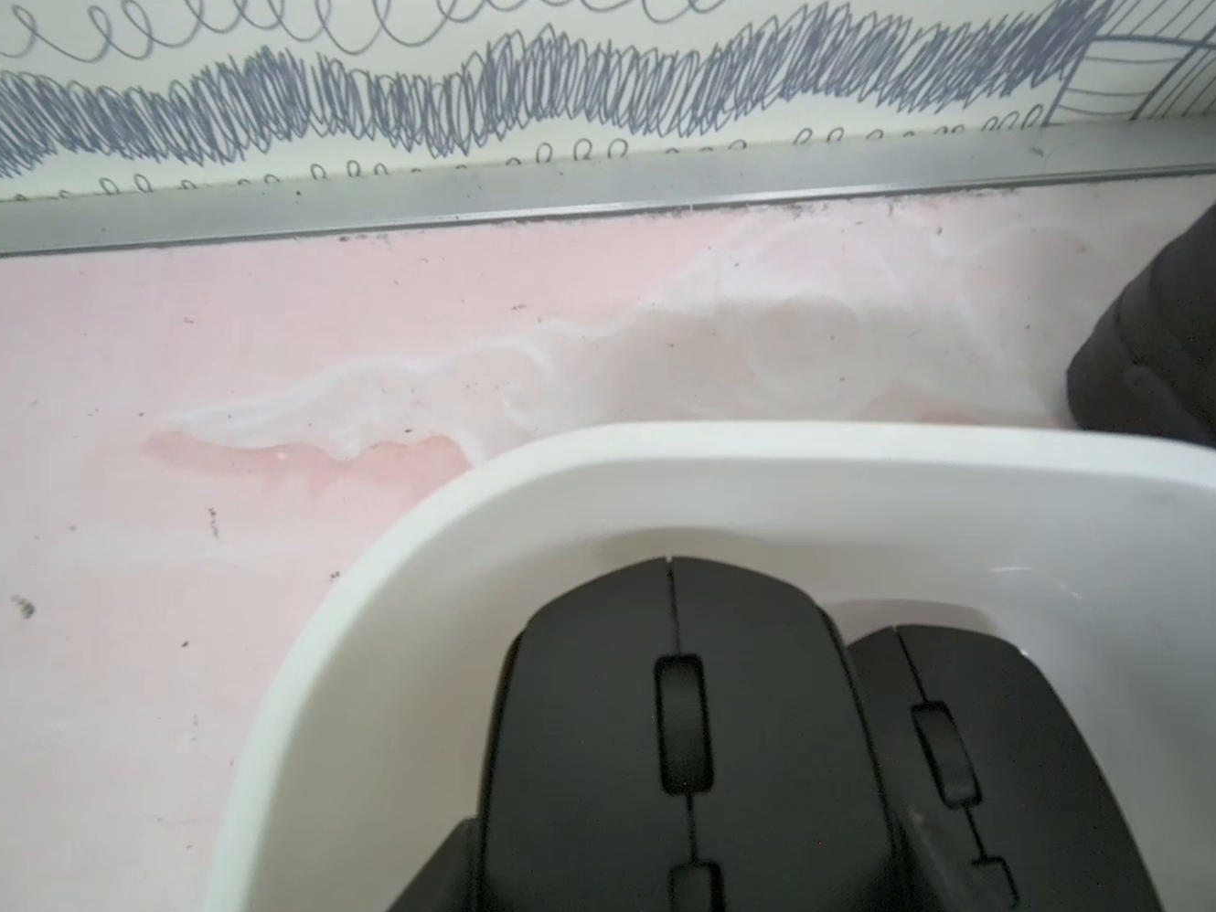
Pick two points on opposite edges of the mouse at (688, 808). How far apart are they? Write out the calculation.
Actual span ≈ 5.3 cm
Endpoints: (479, 808), (886, 808)
Span in the image = 886 − 479 = 407 px
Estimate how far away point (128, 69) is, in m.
0.182
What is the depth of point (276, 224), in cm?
20.5
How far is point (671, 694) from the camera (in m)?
0.086
